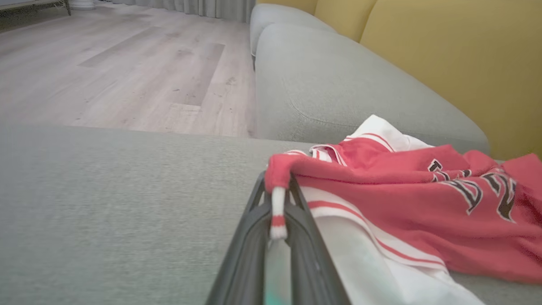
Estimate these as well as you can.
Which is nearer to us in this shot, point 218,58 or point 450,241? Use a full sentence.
Looking at point 218,58 and point 450,241, the camera sits closer to point 450,241.
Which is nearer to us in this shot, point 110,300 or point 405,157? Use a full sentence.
Looking at point 110,300 and point 405,157, the camera sits closer to point 110,300.
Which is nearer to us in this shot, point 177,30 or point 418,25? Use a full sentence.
Looking at point 177,30 and point 418,25, the camera sits closer to point 418,25.
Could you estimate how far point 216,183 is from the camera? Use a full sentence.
The camera's distance to point 216,183 comes out to 20.2 centimeters.
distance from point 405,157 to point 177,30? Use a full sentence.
Measured point to point, point 405,157 and point 177,30 are 240.9 centimeters apart.
